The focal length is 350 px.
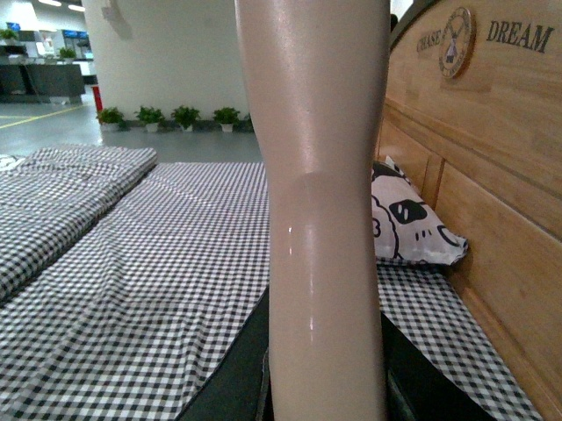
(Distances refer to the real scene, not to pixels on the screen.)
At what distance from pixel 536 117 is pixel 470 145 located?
0.652ft

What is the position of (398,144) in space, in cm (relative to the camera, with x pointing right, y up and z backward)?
(42.0, 25.3, -125.4)

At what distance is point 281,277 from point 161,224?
43.54 inches

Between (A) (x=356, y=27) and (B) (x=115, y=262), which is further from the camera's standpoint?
(B) (x=115, y=262)

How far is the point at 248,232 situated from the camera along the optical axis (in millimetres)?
1058

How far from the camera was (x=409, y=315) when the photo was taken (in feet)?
2.352

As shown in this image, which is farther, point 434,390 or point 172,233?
point 172,233

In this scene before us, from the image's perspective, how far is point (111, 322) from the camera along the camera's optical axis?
70.0cm

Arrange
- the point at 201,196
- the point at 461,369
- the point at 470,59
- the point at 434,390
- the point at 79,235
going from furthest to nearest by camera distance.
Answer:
the point at 201,196, the point at 79,235, the point at 470,59, the point at 461,369, the point at 434,390

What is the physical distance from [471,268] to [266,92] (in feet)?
2.579

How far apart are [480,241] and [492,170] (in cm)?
14.6

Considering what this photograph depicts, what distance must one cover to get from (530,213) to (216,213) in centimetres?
87.9

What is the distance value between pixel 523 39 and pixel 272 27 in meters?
0.705

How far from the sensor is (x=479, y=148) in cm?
72.8

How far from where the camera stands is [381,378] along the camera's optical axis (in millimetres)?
70

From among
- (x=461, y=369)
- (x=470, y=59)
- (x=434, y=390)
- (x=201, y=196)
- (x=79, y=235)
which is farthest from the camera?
(x=201, y=196)

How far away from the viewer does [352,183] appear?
0.080m

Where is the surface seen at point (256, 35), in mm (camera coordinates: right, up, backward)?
(-6, 47, -91)

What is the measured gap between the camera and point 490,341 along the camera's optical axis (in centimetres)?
65.9

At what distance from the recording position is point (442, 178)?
89.6 cm

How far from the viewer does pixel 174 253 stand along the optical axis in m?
0.952

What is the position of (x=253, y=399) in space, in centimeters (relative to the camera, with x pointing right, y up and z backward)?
(-0.5, -3.6, -6.7)

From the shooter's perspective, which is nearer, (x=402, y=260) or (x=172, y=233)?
(x=402, y=260)
